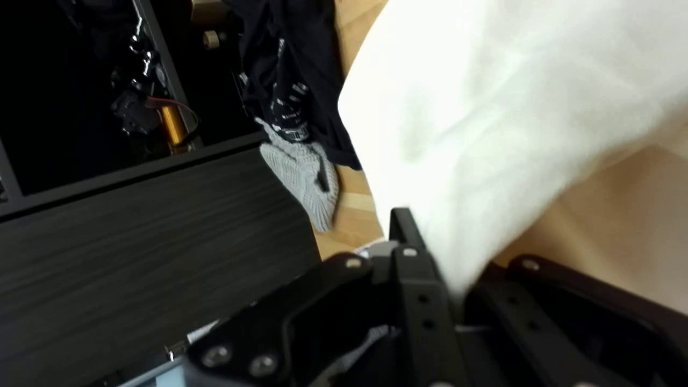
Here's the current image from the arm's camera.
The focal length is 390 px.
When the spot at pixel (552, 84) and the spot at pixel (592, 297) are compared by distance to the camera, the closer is the spot at pixel (592, 297).
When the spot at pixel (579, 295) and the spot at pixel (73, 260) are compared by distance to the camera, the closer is the spot at pixel (579, 295).
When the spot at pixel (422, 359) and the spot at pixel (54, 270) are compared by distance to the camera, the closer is the spot at pixel (422, 359).
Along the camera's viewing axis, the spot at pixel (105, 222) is 84.7 cm out.
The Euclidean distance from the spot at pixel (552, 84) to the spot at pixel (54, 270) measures 95.7 cm.
